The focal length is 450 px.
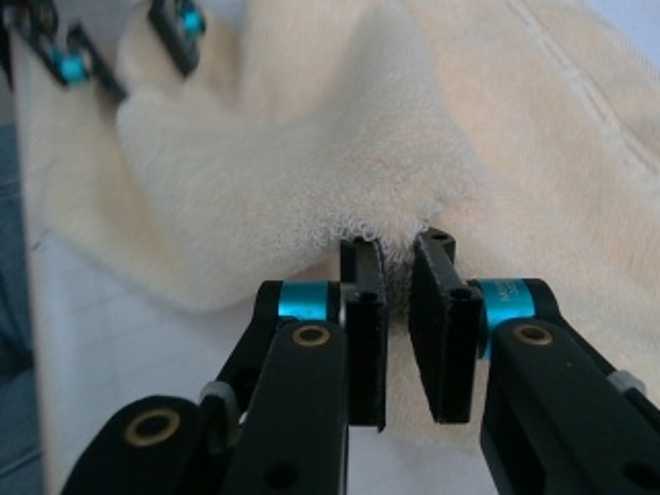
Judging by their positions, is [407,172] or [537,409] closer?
[537,409]

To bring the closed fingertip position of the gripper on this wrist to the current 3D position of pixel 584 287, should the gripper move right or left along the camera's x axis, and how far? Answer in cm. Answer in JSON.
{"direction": "right", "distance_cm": 10.6}

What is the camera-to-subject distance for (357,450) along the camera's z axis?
0.186m

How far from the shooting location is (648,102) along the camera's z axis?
11.19 inches

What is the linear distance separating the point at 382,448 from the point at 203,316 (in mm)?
100

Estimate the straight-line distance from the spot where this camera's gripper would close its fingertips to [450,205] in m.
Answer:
0.045

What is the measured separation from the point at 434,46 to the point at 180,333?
24.8 cm

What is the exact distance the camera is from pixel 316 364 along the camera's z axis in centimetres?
6.3

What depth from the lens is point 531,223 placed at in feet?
0.712

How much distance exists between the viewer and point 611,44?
312 millimetres

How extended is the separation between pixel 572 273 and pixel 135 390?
8.08 inches

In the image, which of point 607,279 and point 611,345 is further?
point 607,279

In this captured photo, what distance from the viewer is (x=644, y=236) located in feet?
0.770

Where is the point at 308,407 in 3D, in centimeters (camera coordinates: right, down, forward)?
(-0.3, 2.0, 5.5)

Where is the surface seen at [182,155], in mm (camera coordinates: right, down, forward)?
(-59, -37, 180)

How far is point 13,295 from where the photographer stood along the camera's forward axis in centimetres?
33.7

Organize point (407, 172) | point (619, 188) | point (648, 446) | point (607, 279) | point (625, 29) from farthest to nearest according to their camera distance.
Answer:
point (625, 29) > point (619, 188) > point (607, 279) > point (407, 172) > point (648, 446)

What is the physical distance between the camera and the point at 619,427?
0.050m

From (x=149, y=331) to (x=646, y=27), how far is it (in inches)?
15.47

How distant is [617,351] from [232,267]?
16.3cm

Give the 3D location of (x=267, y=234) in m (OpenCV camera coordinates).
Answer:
(-0.020, -0.004, 0.144)

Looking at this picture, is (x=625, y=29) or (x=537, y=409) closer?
(x=537, y=409)

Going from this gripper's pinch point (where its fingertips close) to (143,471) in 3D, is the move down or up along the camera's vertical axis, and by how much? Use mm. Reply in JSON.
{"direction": "down", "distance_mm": 18}

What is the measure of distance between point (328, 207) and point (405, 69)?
0.253 ft

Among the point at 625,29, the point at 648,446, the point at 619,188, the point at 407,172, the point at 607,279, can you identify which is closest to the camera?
the point at 648,446

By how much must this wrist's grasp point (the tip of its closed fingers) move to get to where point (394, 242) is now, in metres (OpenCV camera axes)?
(0.005, -0.008, 0.010)

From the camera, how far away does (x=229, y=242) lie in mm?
154
